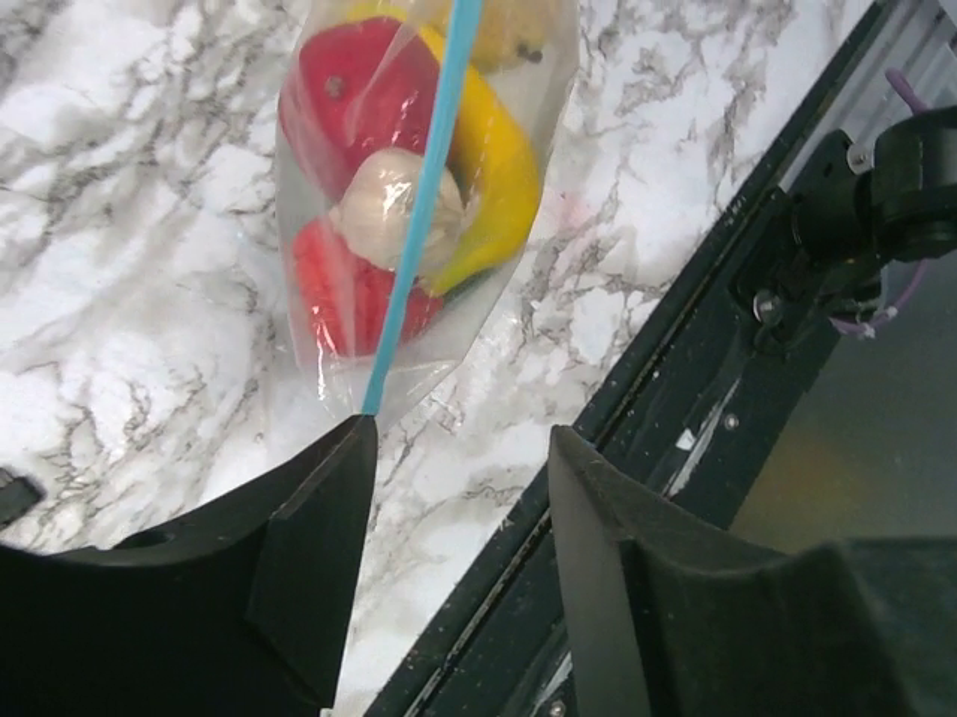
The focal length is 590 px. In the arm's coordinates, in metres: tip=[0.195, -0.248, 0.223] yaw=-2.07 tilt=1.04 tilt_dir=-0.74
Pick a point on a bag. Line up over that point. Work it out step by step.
Bag: pixel (394, 178)
Where the gripper would land: (338, 436)
Error right in the image ≈ -0.006 m (measured parallel to the ground, though from here the point appears right of the landing spot)
Error up in the image ≈ 0.089 m
Image right, in the arm's axes = (cos(yaw), sin(yaw)) = (cos(-2.07), sin(-2.07)) = (-0.479, -0.878)
Image up, in the arm's axes = (-sin(yaw), cos(yaw)) = (0.878, -0.479)
Move = error right × image right + error up × image up = -0.006 × (-0.479, -0.878) + 0.089 × (0.878, -0.479) = (0.081, -0.037) m
New position = tip + move = (0.195, -0.248) + (0.081, -0.037) = (0.276, -0.285) m
Distance to move = √(0.081² + (-0.037)²) = 0.089 m
Lined up to begin with (within 0.02 m)? 0.089 ≥ 0.02, so no
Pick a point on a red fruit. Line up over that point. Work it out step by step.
Red fruit: pixel (320, 82)
Where the gripper would land: (338, 436)
Error right in the image ≈ -0.031 m
Error up in the image ≈ 0.129 m
Image right, in the arm's axes = (cos(yaw), sin(yaw)) = (cos(-2.07), sin(-2.07)) = (-0.479, -0.878)
Image up, in the arm's axes = (-sin(yaw), cos(yaw)) = (0.878, -0.479)
Move = error right × image right + error up × image up = -0.031 × (-0.479, -0.878) + 0.129 × (0.878, -0.479) = (0.128, -0.035) m
New position = tip + move = (0.195, -0.248) + (0.128, -0.035) = (0.323, -0.283) m
Distance to move = √(0.128² + (-0.035)²) = 0.133 m
Lined up to begin with (within 0.02 m)? 0.133 ≥ 0.02, so no
